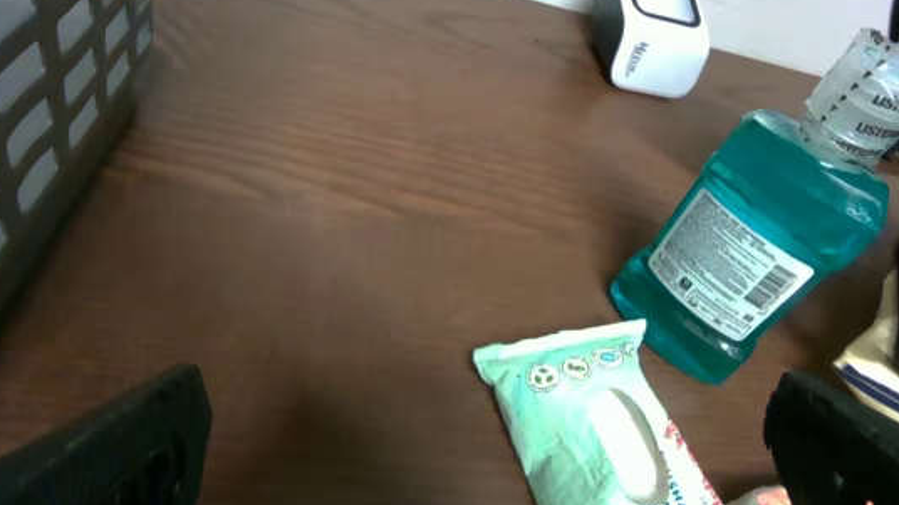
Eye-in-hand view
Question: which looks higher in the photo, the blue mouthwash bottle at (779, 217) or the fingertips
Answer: The blue mouthwash bottle at (779, 217)

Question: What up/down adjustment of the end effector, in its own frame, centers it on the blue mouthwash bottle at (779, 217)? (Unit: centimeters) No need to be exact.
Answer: Down 3 centimeters

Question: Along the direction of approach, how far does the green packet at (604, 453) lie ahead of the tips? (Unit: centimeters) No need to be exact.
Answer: 7 centimeters

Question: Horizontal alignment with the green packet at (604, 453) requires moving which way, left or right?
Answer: Right

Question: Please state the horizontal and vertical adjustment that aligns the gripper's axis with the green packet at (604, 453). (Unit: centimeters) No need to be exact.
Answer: Right 4 centimeters, down 10 centimeters

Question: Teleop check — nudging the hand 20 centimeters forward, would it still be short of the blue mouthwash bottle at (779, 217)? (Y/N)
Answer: N

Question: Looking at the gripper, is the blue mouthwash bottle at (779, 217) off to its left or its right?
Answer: Right

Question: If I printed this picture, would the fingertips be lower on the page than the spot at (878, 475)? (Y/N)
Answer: N

